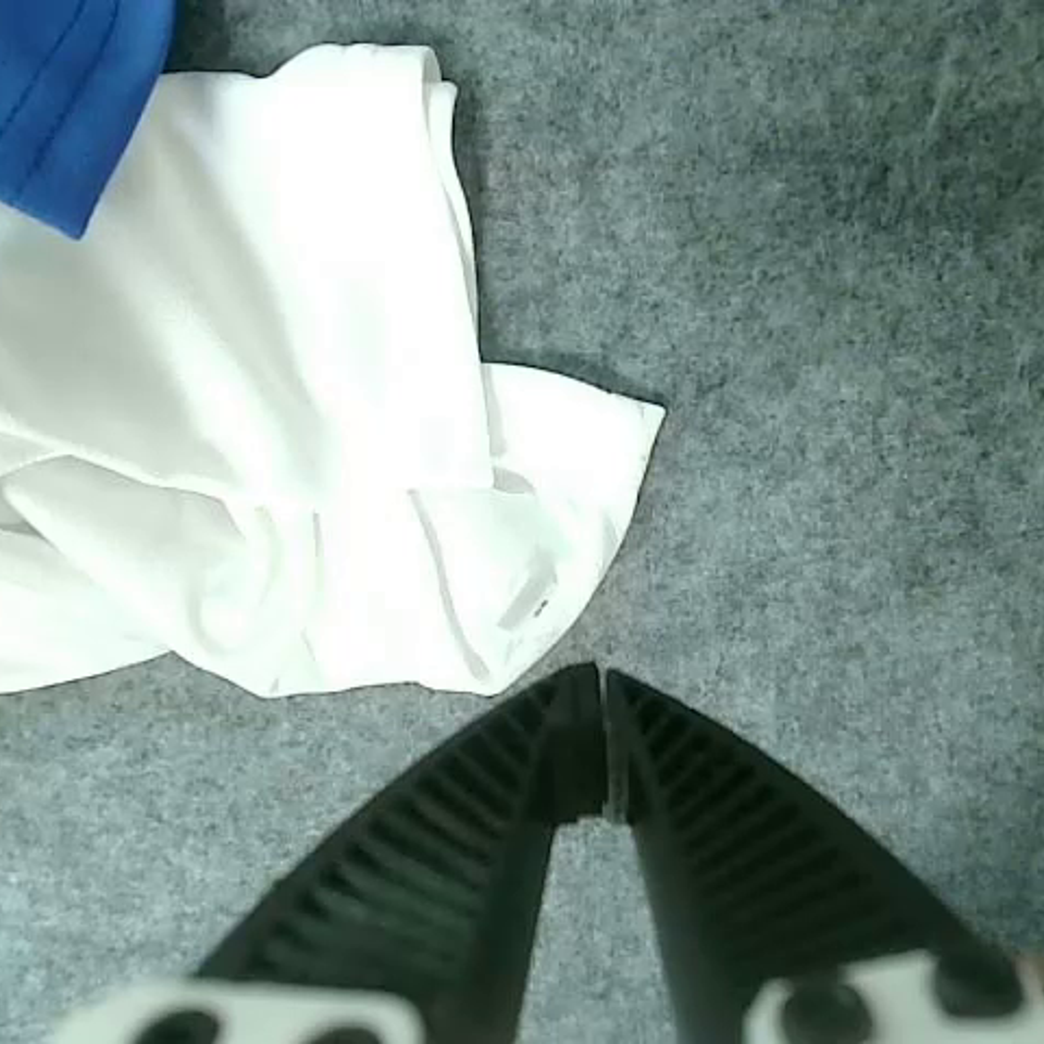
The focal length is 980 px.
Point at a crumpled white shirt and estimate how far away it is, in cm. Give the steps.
Pixel: (249, 412)
Opposite edges: (311, 49), (316, 693)
Size in the image = √((316 - 311)² + (693 - 49)²) = 644 px
Actual size ≈ 13.8 cm
Depth = focal length × actual size / size in the image = 980 × 13.8 / 644 = 21.0 cm
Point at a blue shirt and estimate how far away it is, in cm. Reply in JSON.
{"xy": [53, 85], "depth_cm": 16.4}
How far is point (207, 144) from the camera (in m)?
0.200
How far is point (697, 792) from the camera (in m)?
0.109
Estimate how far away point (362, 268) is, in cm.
20.3
